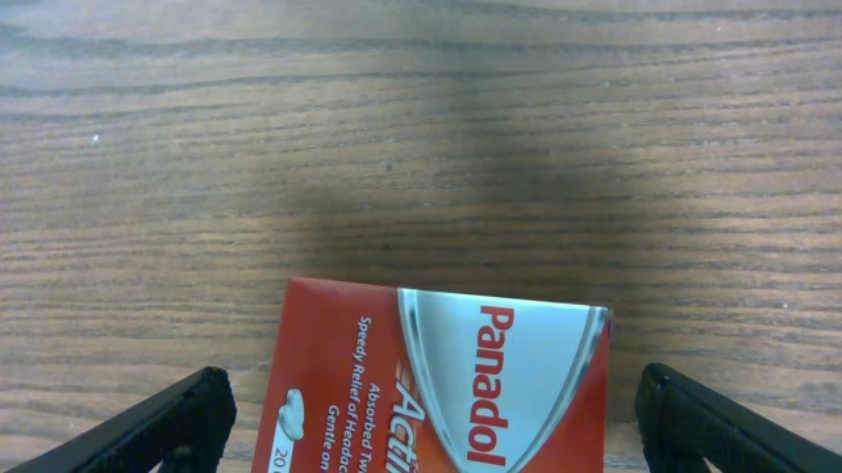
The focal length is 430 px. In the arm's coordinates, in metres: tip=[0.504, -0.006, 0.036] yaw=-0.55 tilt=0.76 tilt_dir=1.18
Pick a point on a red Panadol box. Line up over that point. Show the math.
Red Panadol box: pixel (430, 381)
Spot straight below the gripper: (421, 386)
Gap right in the picture ≈ 0.003 m
Gap up in the picture ≈ 0.002 m
Picture right, in the arm's axes = (cos(yaw), sin(yaw)) = (cos(-0.55), sin(-0.55)) = (0.853, -0.523)
Picture up, in the arm's axes = (-sin(yaw), cos(yaw)) = (0.523, 0.853)
Move = gap right × picture right + gap up × picture up = 0.003 × (0.853, -0.523) + 0.002 × (0.523, 0.853) = (0.004, 0.000) m
Target = tip + move = (0.504, -0.006) + (0.004, 0.000) = (0.508, -0.006) m
Distance to move = √(0.004² + 0.000²) = 0.004 m
Lined up to begin with (within 0.02 m)? 0.004 < 0.02, so yes
